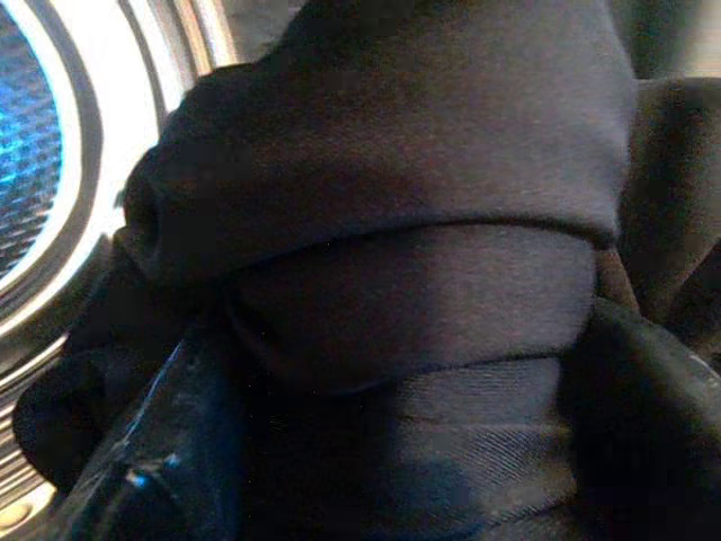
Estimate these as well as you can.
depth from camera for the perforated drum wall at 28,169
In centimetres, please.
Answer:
Looks like 38.4 centimeters.
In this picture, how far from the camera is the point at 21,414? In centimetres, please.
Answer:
It's roughly 9.0 centimeters from the lens.
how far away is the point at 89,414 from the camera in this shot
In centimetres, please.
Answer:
Estimated at 9.7 centimeters.
